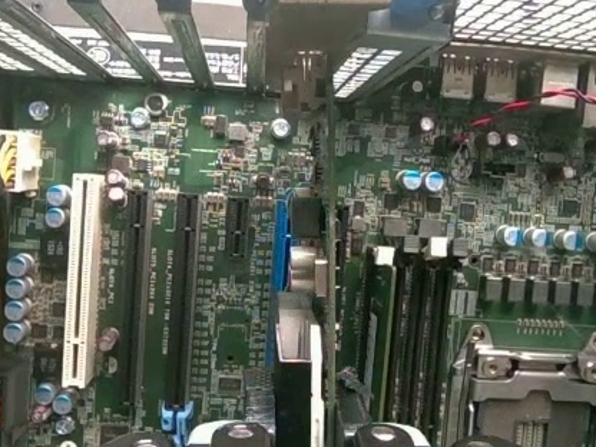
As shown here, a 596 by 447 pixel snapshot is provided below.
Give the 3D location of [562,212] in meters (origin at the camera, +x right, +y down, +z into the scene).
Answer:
(0.116, -0.005, 0.250)

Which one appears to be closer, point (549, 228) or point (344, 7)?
point (344, 7)

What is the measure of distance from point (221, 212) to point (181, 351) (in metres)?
0.061

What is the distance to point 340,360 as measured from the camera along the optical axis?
245mm

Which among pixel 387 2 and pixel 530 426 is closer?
pixel 387 2

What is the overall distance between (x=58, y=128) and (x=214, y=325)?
0.105 m

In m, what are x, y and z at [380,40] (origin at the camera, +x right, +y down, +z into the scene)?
(0.020, -0.044, 0.137)

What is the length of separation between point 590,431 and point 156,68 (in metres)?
0.249

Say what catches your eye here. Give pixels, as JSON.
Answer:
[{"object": "gpu", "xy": [298, 414]}]

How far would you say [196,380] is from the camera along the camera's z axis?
241mm

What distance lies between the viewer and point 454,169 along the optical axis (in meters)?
0.244

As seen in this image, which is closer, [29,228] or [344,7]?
[344,7]

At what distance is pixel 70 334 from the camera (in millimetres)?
221

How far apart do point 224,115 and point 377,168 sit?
2.70 inches

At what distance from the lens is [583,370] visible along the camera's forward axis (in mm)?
253

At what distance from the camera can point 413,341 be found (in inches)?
9.67

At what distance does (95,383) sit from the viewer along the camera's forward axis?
0.237 metres

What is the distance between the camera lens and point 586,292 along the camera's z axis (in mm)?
249
